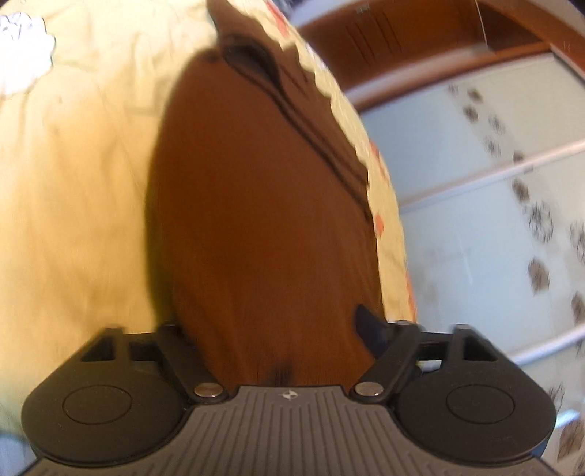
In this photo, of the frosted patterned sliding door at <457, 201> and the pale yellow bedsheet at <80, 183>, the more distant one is the frosted patterned sliding door.
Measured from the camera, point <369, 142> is 874 millimeters away.
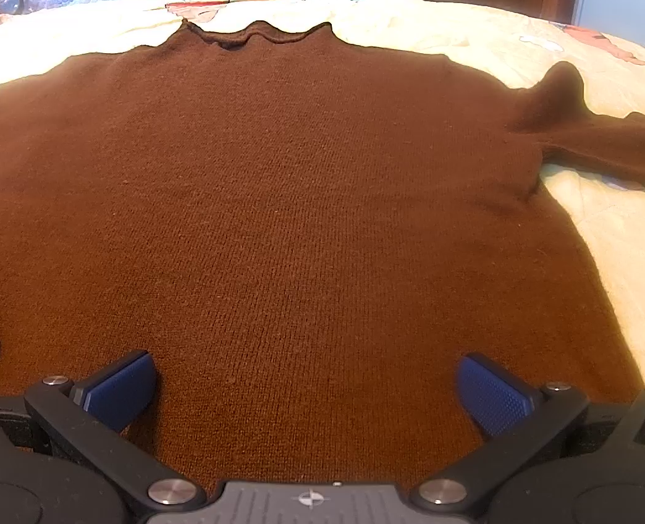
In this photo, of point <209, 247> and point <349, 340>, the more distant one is point <209, 247>.
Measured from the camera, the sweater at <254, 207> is 210 millimeters away.
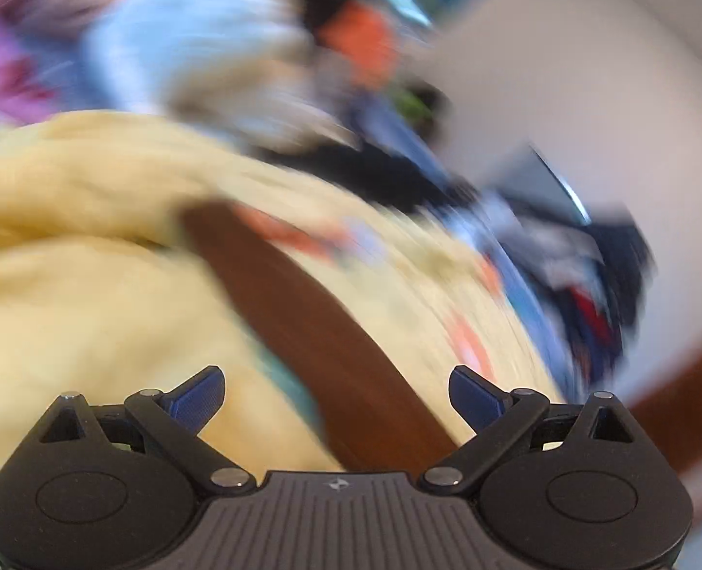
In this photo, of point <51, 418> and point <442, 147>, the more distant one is point <442, 147>.
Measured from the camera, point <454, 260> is 419 millimeters away.
